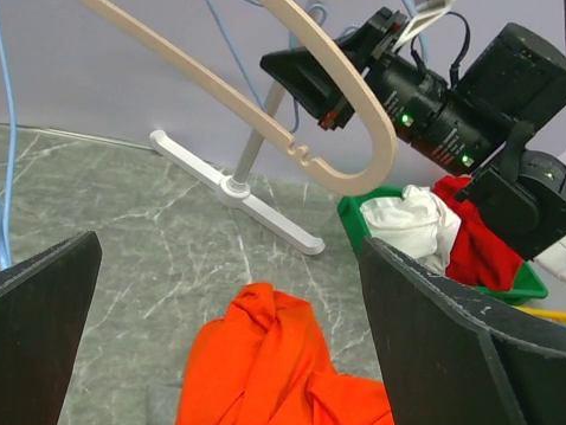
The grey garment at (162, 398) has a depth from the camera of 0.53m.
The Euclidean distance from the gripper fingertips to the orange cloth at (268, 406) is 0.41m.
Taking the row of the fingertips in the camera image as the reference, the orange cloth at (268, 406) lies below it.
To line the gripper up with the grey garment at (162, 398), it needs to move 0.09m to the left.
